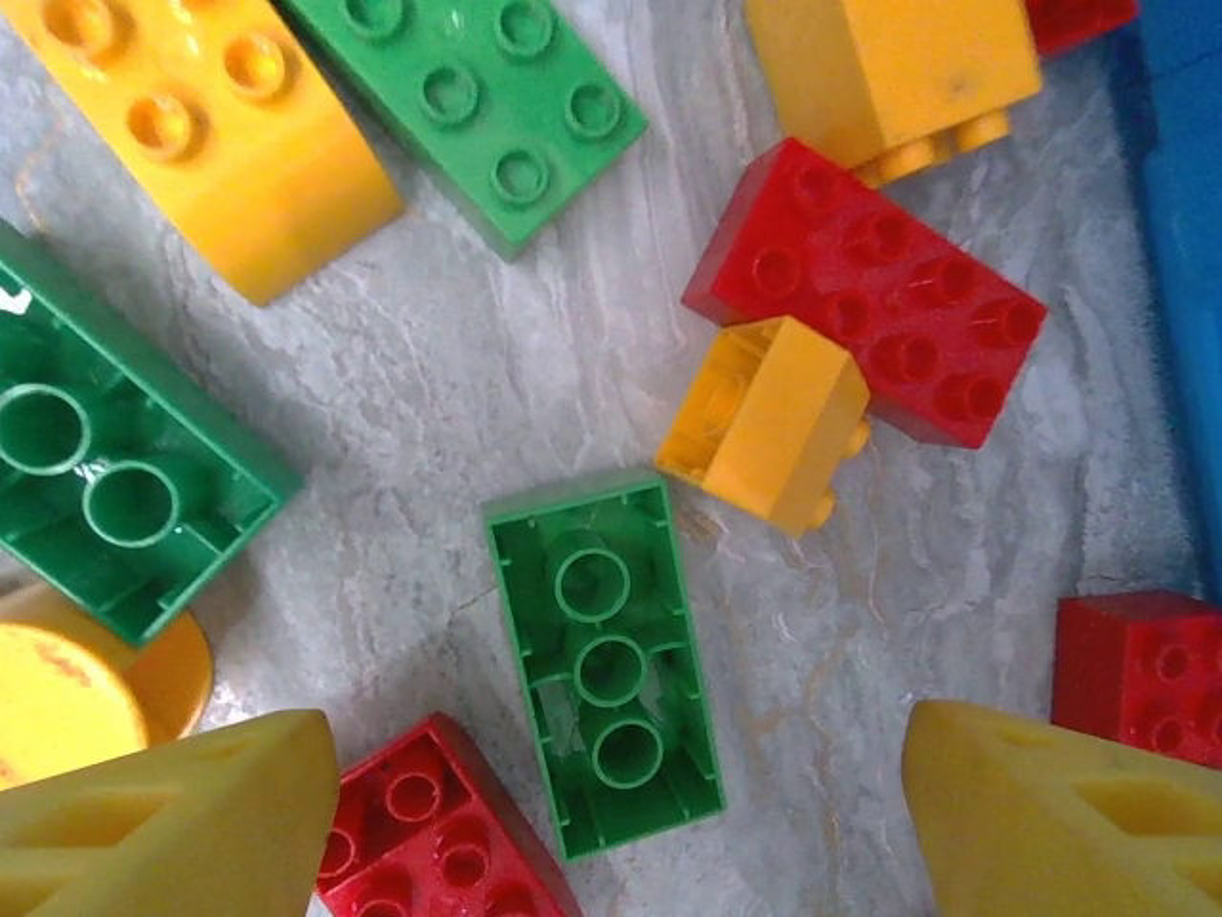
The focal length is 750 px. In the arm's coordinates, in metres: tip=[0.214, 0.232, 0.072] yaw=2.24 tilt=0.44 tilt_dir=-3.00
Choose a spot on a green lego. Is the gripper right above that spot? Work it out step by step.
Green lego: pixel (606, 660)
Spot straight below the gripper: (567, 646)
Gap right in the image ≈ 0.008 m
Gap up in the image ≈ -0.005 m
Image right, in the arm's axes = (cos(yaw), sin(yaw)) = (cos(2.24), sin(2.24)) = (-0.620, 0.784)
Image up, in the arm's axes = (-sin(yaw), cos(yaw)) = (-0.784, -0.620)
Move = gap right · image right + gap up · image up = 0.008 · (-0.620, 0.784) + (-0.005) · (-0.784, -0.620) = (-0.001, 0.009) m
New position = tip + move = (0.214, 0.232) + (-0.001, 0.009) = (0.213, 0.241) m
Length of the move = √((-0.001)² + 0.009²) = 0.009 m
Lined up (within 0.02 m)? 0.009 < 0.02, so yes
